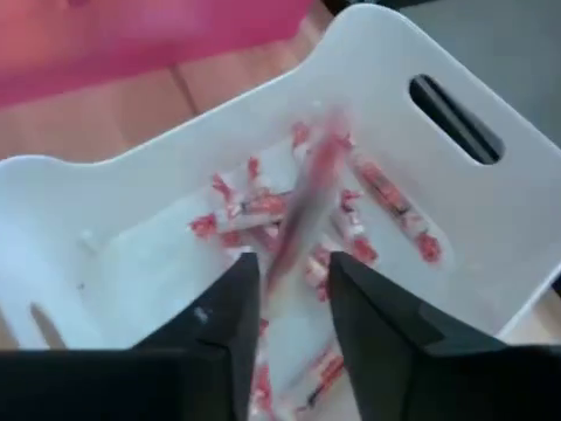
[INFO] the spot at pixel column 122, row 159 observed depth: 15.1 centimeters
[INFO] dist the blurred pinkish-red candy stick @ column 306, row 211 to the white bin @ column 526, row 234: 10.0 centimeters
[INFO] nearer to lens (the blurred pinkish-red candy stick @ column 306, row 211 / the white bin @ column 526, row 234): the white bin
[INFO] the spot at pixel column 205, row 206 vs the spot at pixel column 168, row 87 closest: the spot at pixel column 205, row 206
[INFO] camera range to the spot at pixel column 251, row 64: 26.5 centimeters
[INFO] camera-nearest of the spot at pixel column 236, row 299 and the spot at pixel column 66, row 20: the spot at pixel column 236, row 299
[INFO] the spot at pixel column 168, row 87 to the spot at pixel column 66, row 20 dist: 7.1 centimeters
